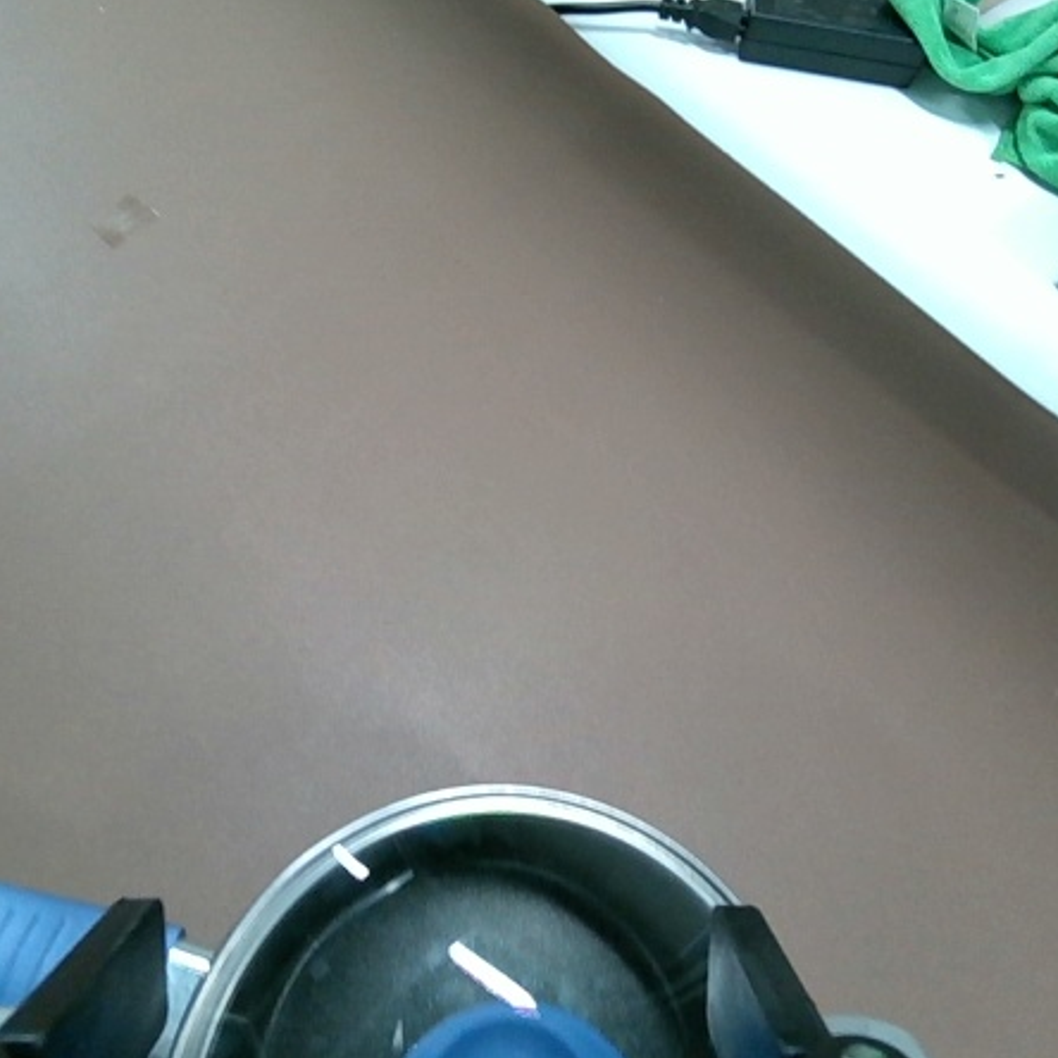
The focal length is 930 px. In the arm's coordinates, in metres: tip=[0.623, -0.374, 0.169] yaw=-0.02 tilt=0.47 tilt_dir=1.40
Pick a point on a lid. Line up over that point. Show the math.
Lid: at (532, 906)
Spot straight below the gripper: (440, 929)
Gap right in the picture ≈ 0.027 m
Gap up in the picture ≈ 0.006 m
Picture right, in the arm's axes = (cos(yaw), sin(yaw)) = (cos(-0.02), sin(-0.02)) = (1.000, -0.020)
Picture up, in the arm's axes = (-sin(yaw), cos(yaw)) = (0.020, 1.000)
Move = gap right · picture right + gap up · picture up = 0.027 · (1.000, -0.020) + 0.006 · (0.020, 1.000) = (0.027, 0.005) m
Goal = tip + move = (0.623, -0.374) + (0.027, 0.005) = (0.650, -0.369) m
Length of the move = √(0.027² + 0.005²) = 0.027 m
Already lined up (within 0.02 m)? 0.027 ≥ 0.02, so no
